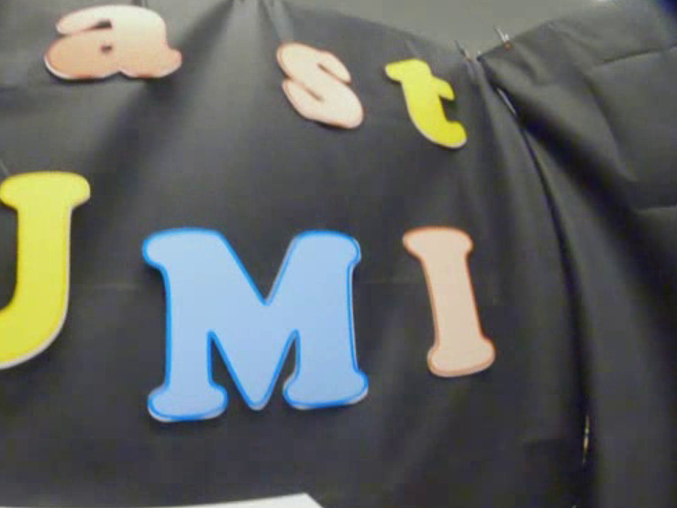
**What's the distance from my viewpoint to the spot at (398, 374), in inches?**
29.4 in.

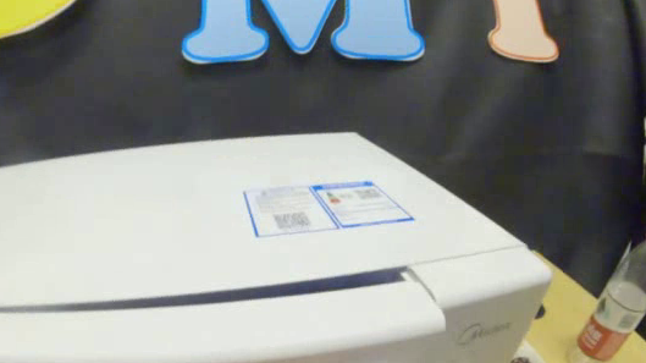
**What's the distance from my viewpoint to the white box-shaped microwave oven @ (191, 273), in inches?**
6.1 in.

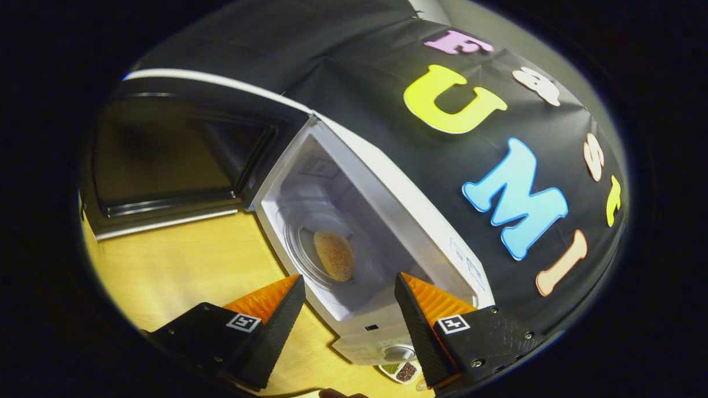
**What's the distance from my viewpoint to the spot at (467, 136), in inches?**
17.5 in.

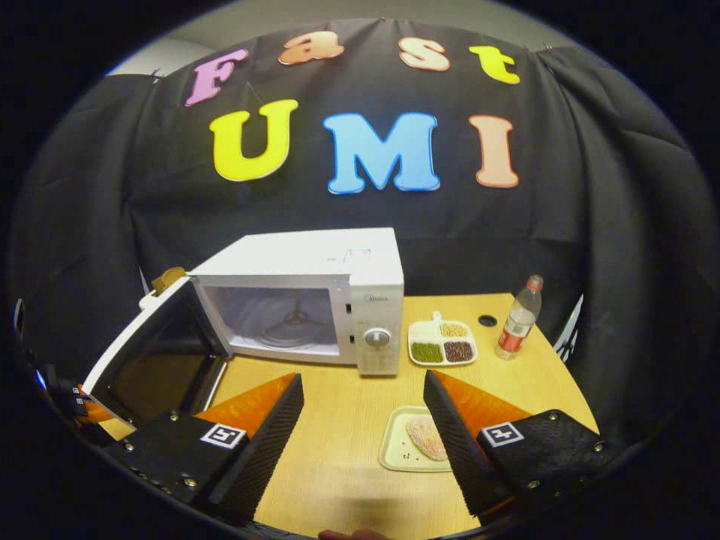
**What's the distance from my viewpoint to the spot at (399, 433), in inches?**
12.1 in.

